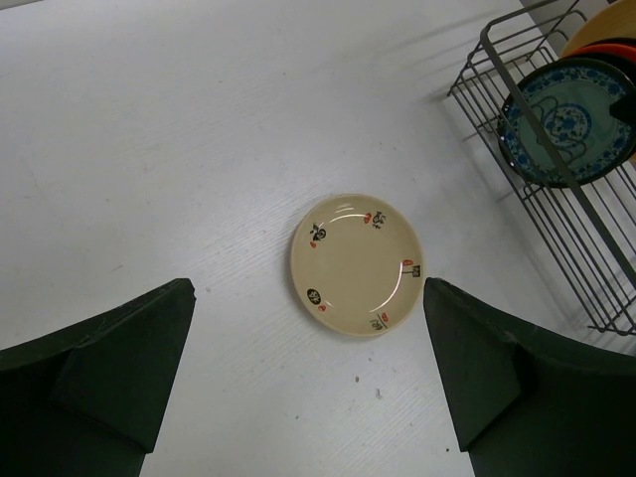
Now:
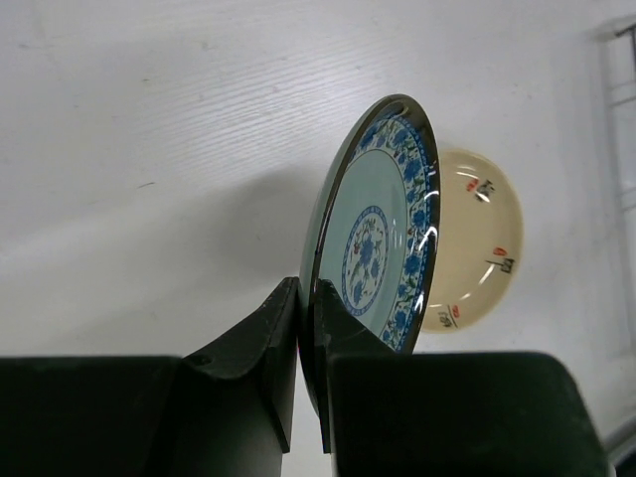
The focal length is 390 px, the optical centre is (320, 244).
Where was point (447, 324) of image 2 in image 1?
[379, 327]
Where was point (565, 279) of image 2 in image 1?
[478, 274]
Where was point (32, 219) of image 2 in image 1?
[38, 308]
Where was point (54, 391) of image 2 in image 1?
on the gripper
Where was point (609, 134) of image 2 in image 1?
[470, 159]
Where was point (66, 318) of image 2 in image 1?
hidden
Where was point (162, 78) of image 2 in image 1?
[119, 196]
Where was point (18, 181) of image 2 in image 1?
[27, 283]
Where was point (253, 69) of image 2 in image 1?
[181, 176]
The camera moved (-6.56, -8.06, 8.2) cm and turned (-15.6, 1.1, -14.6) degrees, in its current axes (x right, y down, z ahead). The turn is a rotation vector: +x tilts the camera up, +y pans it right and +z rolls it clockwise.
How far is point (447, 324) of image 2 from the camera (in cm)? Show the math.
Match in image 1: (379, 327)
Lens distortion: small
Corrected for the turn = (379, 327) rotated by (15.6, -1.1, 14.6) degrees = (361, 231)
Disparity in y = 231 - 324 = -93 px
Pixels from centre = 231 - 244 = -13 px
Depth = (focal length * move down - pixels from centre * move ahead) / disparity = (390 * (-8.06) - (-13) * 8.2) / (-93) = (-3143.4 - (-106.6)) / (-93) = -3036.8 / (-93) = 32.7 cm
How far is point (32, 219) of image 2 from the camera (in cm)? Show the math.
Match in image 1: (38, 308)
Lens distortion: small
Corrected for the turn = (38, 308) rotated by (15.6, -1.1, 14.6) degrees = (28, 126)
Disparity in y = 126 - 219 = -93 px
Pixels from centre = 126 - 244 = -118 px
Depth = (focal length * move down - pixels from centre * move ahead) / disparity = (390 * (-8.06) - (-118) * 8.2) / (-93) = (-3143.4 - (-967.6)) / (-93) = -2175.8 / (-93) = 23.4 cm
